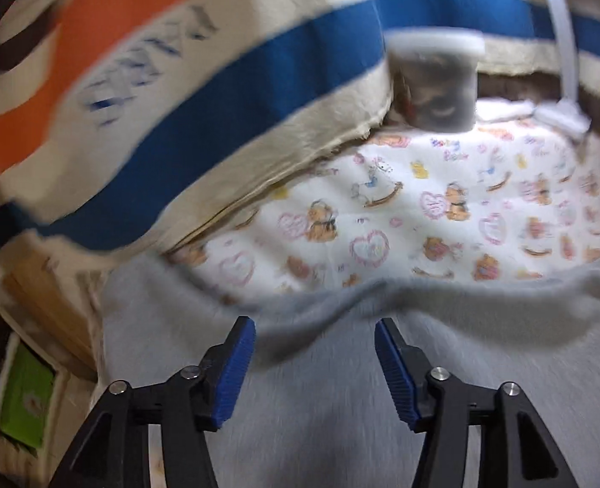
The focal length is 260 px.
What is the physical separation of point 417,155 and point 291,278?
19.9 cm

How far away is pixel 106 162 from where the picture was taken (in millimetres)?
161

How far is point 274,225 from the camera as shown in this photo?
11.12 inches

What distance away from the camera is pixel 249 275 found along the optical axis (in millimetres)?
291

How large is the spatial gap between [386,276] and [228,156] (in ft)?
0.672

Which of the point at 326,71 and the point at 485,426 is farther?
the point at 326,71

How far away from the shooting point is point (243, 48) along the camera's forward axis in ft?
0.551

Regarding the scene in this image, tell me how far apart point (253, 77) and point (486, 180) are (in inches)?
10.96

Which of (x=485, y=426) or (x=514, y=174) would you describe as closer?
(x=485, y=426)

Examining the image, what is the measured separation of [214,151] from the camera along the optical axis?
0.215 m

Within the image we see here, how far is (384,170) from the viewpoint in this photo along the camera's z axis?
26.2 centimetres

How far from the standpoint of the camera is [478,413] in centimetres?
5.6

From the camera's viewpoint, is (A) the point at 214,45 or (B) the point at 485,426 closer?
(B) the point at 485,426

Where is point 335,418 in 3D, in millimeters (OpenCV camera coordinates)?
(32, 163, 204)

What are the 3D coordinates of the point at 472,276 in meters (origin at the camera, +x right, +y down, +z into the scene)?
(0.201, 0.037, 0.253)

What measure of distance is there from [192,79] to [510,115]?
1.451 ft

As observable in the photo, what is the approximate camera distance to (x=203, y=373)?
0.075 meters

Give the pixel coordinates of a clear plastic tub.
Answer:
(435, 86)
